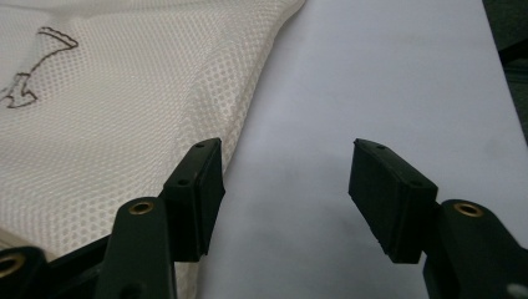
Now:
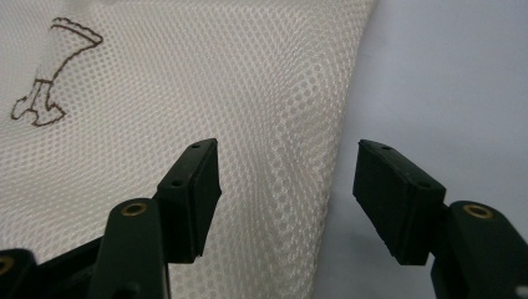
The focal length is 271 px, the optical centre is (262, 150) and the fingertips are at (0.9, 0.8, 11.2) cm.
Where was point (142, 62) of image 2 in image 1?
[108, 60]
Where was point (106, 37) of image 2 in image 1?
[81, 43]
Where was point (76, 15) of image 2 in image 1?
[58, 25]
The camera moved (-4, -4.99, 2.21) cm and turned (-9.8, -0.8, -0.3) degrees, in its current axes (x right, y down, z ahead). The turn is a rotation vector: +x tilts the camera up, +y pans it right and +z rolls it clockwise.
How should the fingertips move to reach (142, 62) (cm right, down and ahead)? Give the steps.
Match in image 1: (108, 60)
Lens distortion: small
Without the rotation = (108, 60) rotated by (9.8, 0.8, 0.3) degrees = (102, 5)
Disparity in y = 5 − 62 = -57 px
Pixels from centre = 5 − 150 = -145 px
Depth = (focal length × move down − pixels from centre × move ahead) / disparity = (271 × (-4.99) − (-145) × 2.21) / (-57) = (-1352.29 − (-320.45)) / (-57) = -1031.84 / (-57) = 18.1 cm
Right of the camera = (x − centre x) × depth / focal length = (142 − 262) × 18.1 / 271 = -8.0 cm
Down from the camera = (y − centre y) × depth / focal length = (62 − 150) × 18.1 / 271 = -5.9 cm
From the fingertips = (right, down, depth) − fingertips = (-8.0, -5.9, 18.1) − (0.9, 0.8, 11.2) = (-8.9, -6.7, 6.9) cm
If I closed now, would that point be between the fingertips? no
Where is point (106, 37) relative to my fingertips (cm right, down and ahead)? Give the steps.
Match in image 1: (81, 43)
Lens distortion: small
Without the rotation = (81, 43) rotated by (9.8, 0.8, 0.3) degrees = (71, -15)
Disparity in y = -15 − 37 = -52 px
Pixels from centre = -15 − 150 = -165 px
Depth = (focal length × move down − pixels from centre × move ahead) / disparity = (271 × (-4.99) − (-165) × 2.21) / (-52) = (-1352.29 − (-364.65)) / (-52) = -987.64 / (-52) = 19.0 cm
Right of the camera = (x − centre x) × depth / focal length = (106 − 262) × 19.0 / 271 = -10.9 cm
Down from the camera = (y − centre y) × depth / focal length = (37 − 150) × 19.0 / 271 = -7.9 cm
From the fingertips = (right, down, depth) − fingertips = (-10.9, -7.9, 19.0) − (0.9, 0.8, 11.2) = (-11.8, -8.7, 7.8) cm
If I closed now, would that point be between the fingertips? no
